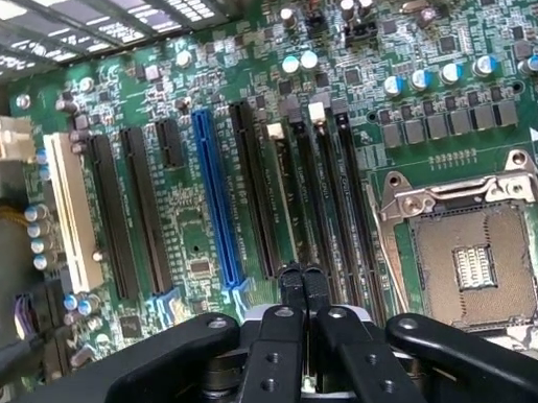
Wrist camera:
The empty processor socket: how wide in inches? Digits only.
1.9
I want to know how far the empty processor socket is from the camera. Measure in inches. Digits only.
7.6
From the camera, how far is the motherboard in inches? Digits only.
7.6
